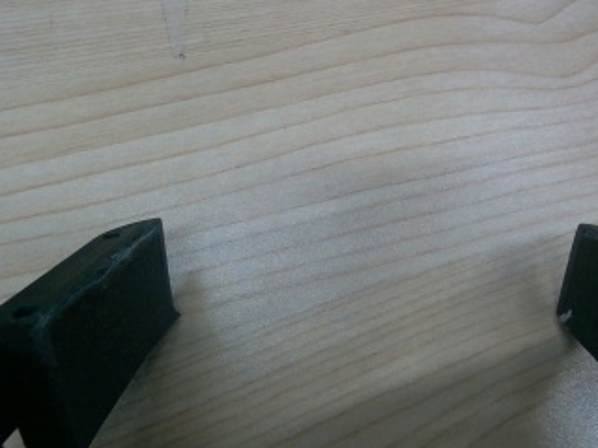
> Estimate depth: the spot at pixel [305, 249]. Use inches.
4.3 in.
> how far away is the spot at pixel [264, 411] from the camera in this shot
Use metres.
0.096 m.
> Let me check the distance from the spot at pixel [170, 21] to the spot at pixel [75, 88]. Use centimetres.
3.9 cm.
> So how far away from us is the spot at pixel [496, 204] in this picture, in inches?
4.3 in.
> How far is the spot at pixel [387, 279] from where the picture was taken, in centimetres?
10.5 cm.
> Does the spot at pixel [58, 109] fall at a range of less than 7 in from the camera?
Yes.
